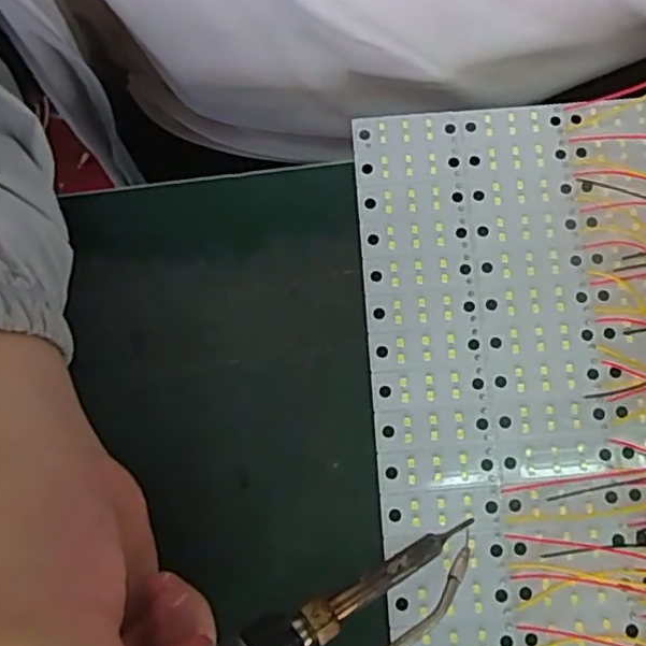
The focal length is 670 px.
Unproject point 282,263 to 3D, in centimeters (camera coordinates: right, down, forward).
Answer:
(-1.6, -2.4, 28.4)

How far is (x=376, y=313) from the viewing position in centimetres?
27.4

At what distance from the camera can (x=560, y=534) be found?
0.242 meters

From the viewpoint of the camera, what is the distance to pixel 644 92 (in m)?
0.286

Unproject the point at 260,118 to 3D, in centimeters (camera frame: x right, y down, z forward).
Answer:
(-3.1, -10.7, 36.3)

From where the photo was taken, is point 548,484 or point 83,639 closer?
point 83,639

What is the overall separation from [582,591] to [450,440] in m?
0.073

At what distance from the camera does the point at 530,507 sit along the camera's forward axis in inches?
9.69

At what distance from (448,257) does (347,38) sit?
0.327 ft

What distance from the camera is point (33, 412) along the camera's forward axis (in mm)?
223

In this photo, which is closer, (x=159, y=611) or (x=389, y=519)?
(x=159, y=611)

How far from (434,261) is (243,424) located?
102 millimetres

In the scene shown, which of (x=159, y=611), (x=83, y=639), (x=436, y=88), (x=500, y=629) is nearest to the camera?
(x=83, y=639)

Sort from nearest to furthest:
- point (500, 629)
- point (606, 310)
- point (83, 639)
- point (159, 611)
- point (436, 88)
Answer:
point (83, 639) → point (159, 611) → point (500, 629) → point (606, 310) → point (436, 88)

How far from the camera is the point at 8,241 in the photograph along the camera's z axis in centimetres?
24.6

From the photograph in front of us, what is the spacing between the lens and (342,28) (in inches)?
10.98

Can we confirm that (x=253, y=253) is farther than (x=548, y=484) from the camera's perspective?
Yes

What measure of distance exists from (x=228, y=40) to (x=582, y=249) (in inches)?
7.18

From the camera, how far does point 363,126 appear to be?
0.296m

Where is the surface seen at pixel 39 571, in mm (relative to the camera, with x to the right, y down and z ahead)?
(-70, 62, 173)

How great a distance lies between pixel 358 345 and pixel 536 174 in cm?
10.6

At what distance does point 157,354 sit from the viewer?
284 mm

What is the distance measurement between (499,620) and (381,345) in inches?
4.45
